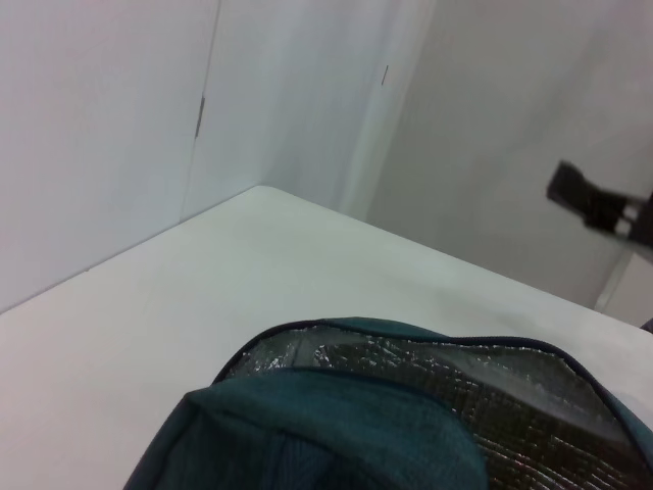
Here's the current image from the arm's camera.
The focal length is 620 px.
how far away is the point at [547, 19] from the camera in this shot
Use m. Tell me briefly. The z-distance from the camera to the point at [547, 19] is 1.351 meters.
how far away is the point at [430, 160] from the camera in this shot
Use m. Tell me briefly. The z-distance from the camera to the point at [430, 160] is 1.540 meters.
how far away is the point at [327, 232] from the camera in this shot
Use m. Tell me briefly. The z-distance from the camera to the point at [327, 232] is 0.810 meters.
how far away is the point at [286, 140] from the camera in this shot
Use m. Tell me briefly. The z-distance from the camera to the point at [286, 140] is 0.872 meters.
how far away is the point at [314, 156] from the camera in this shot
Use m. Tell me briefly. The z-distance from the camera to the point at [314, 156] is 1.030 meters.
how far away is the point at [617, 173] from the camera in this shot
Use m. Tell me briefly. The z-distance from the camera to the point at [617, 173] is 1.422 meters.
